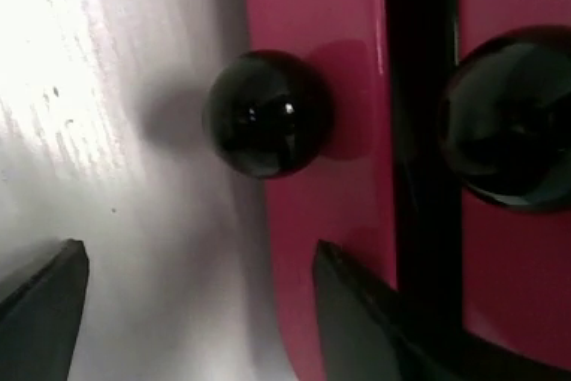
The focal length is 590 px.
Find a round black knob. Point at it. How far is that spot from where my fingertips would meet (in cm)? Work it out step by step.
Where the fingertips would meet: pixel (198, 255), depth ≈ 14.9 cm
Round black knob: pixel (268, 112), depth ≈ 12.6 cm
Ahead = object depth − fingertip depth = 12.6 − 14.9 = -2.3 cm
Right of the fingertips ≈ 1.6 cm
Down from the fingertips ≈ -3.3 cm
Straight-line distance = √(ahead² + right² + down²) = √((-2.3)² + 1.6² + (-3.3)²) = 4.3 cm
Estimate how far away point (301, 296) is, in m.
0.159
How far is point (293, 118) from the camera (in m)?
0.126
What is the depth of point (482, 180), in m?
0.088
